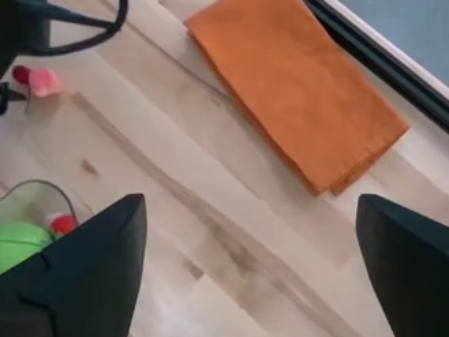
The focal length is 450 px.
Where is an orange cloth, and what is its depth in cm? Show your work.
Location: (330, 124)
Edges: (253, 115), (338, 46)
Apparent size = √((338 - 253)² + (115 - 46)²) = 109 px
Physical size ≈ 11.9 cm
Depth = focal length × physical size / apparent size = 450 × 11.9 / 109 = 49.1 cm
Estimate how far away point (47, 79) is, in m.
0.445
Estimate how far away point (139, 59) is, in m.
0.478
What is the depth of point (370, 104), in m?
0.456
